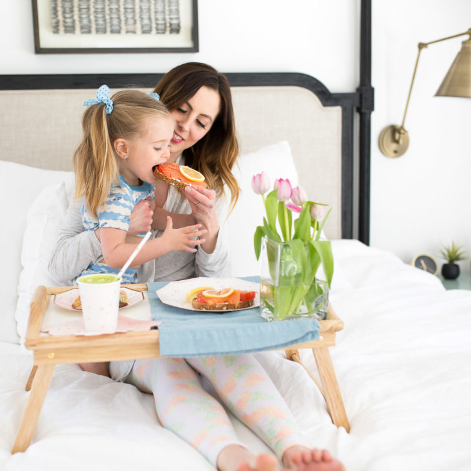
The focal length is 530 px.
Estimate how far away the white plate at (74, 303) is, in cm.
112.8
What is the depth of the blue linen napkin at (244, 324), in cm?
90.2
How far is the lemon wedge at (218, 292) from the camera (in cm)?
106.4
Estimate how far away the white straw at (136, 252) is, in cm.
95.7
